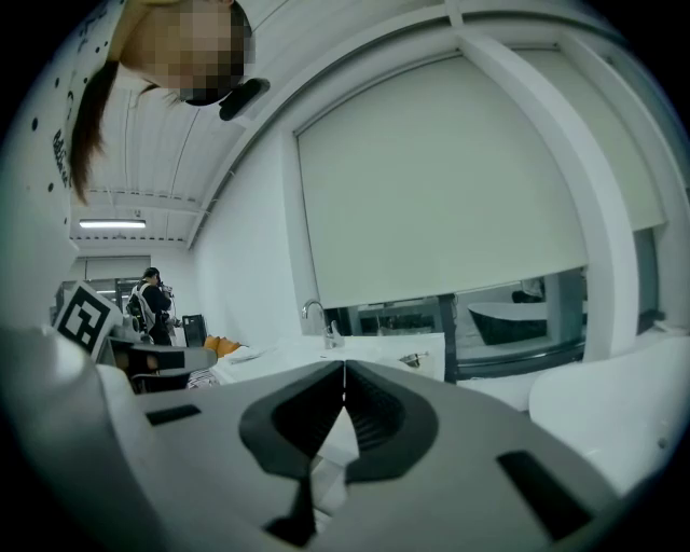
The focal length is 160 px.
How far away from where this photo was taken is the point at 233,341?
62.46 inches

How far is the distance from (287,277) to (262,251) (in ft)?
1.175

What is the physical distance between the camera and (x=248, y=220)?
4.166ft

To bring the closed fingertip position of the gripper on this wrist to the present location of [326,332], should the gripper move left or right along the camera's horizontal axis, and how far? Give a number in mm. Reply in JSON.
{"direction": "left", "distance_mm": 95}

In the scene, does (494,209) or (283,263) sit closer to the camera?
(494,209)

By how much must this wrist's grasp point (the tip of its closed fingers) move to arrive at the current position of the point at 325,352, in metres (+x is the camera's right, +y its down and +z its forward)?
(-0.102, 0.305, 0.635)

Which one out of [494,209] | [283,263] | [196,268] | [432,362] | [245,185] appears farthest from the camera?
[196,268]

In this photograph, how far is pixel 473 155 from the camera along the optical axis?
0.560 meters

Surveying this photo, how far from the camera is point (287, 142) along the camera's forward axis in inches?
42.98

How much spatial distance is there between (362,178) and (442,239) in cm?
57.6

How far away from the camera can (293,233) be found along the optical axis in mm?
1036

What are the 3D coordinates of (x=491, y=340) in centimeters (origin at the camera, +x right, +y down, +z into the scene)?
(119.6, 52.1, 105.1)

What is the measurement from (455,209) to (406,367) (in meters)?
0.702

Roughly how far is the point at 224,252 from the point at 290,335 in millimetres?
1360

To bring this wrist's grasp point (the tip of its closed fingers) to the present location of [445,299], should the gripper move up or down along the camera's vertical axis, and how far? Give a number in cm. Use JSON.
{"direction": "down", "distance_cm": 5.2}

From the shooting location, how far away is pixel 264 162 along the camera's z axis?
115.2 centimetres

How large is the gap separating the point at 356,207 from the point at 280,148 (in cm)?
85.1

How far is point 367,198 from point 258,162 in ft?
3.873

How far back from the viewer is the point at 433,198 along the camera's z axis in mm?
690

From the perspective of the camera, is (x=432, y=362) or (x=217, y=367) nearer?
(x=432, y=362)

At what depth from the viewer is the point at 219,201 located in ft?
5.845

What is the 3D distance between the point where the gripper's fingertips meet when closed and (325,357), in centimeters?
68.5

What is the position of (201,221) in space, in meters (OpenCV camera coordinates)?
(-2.584, -0.993, 2.219)

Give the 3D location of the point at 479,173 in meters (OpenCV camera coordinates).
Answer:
(0.616, -0.491, 0.561)

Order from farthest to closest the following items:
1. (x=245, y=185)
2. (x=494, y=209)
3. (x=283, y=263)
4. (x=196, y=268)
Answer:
(x=196, y=268)
(x=245, y=185)
(x=283, y=263)
(x=494, y=209)

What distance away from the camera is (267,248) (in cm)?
109.9

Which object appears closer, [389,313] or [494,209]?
[494,209]
